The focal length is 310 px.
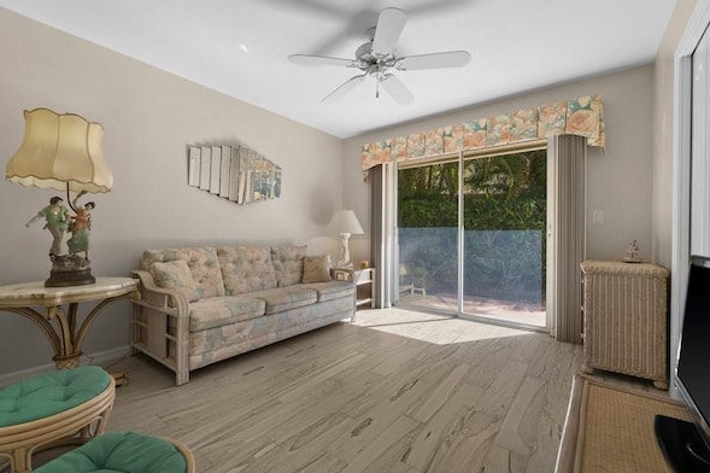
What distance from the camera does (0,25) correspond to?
2.00 meters

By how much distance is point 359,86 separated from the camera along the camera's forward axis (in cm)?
312

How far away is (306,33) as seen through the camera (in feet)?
7.53

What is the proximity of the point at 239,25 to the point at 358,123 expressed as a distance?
221 centimetres

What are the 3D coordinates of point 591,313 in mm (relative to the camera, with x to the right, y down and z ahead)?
(1766, 573, 2390)

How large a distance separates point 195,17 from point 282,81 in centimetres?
99

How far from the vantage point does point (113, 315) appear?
253 cm

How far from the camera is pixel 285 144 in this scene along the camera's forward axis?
3958 mm

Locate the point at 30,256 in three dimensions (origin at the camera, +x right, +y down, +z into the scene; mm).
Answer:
(-2323, 141, 2138)

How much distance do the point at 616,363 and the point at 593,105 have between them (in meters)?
2.23

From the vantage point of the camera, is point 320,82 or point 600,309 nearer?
point 600,309

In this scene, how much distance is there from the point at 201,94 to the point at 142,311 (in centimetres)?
214

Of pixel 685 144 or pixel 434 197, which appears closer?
pixel 685 144

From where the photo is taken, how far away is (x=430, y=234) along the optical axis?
167 inches

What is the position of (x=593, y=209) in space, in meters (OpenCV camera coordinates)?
(2.28, -0.26, 3.06)

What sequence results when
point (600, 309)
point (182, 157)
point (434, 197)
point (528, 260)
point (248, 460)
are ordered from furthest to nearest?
point (434, 197)
point (528, 260)
point (182, 157)
point (600, 309)
point (248, 460)

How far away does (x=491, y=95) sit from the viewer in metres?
3.37

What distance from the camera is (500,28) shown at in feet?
7.38

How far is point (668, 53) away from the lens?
2244mm

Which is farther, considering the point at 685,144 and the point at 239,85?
the point at 239,85

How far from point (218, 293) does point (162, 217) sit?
0.88 metres

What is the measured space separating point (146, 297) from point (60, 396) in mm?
1208

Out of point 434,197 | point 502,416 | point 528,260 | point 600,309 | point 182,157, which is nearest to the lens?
point 502,416
